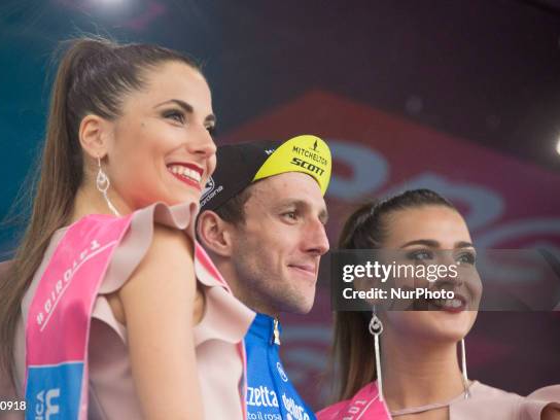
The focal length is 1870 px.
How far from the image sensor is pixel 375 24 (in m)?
5.45

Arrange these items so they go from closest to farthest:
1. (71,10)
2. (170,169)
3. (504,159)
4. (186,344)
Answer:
1. (186,344)
2. (170,169)
3. (71,10)
4. (504,159)

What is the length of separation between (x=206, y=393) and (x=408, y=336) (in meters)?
2.24

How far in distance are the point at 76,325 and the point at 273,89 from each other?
2.42 metres

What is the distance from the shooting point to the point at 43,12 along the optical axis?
4557mm

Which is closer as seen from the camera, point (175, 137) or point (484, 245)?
point (175, 137)

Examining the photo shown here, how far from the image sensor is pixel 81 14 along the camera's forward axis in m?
4.63

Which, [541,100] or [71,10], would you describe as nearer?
[71,10]

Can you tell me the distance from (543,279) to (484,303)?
24cm

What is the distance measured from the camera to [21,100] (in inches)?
171

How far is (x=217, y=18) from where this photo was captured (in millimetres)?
4976

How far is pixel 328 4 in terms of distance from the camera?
535cm

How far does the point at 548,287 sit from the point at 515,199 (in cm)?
27

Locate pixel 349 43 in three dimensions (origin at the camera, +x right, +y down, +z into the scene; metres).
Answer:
(0.20, -0.48, 5.34)

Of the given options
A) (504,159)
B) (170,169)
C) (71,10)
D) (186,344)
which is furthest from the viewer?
(504,159)

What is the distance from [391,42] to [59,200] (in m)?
2.23

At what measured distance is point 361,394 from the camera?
516 cm

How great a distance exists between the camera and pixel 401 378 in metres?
5.13

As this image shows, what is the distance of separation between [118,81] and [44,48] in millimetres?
1061

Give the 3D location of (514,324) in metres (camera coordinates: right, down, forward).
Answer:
(0.67, 0.33, 5.33)

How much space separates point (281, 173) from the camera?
4883 millimetres

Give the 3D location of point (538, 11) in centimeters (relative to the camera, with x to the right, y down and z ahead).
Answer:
(80, -61, 576)

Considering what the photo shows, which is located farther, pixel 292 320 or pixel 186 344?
pixel 292 320
